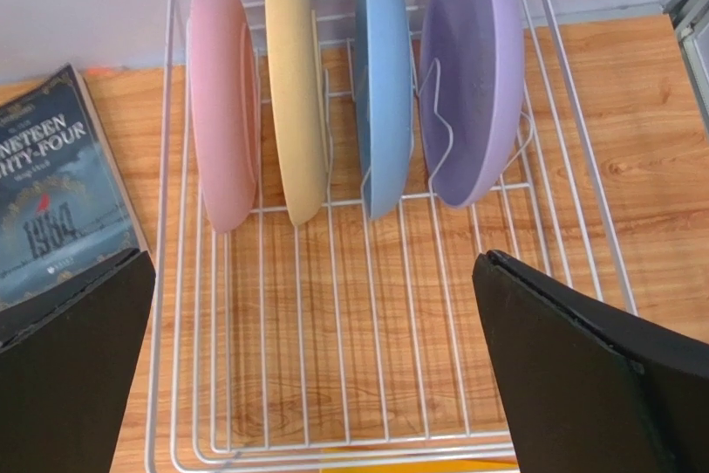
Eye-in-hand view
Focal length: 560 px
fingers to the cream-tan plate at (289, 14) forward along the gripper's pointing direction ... 8.8 inches
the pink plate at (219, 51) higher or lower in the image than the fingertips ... higher
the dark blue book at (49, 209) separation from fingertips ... 17.1 inches
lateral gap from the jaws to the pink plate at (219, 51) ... left 2.3 inches
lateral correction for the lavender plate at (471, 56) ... right 4.4 inches
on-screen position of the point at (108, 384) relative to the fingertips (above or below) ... below
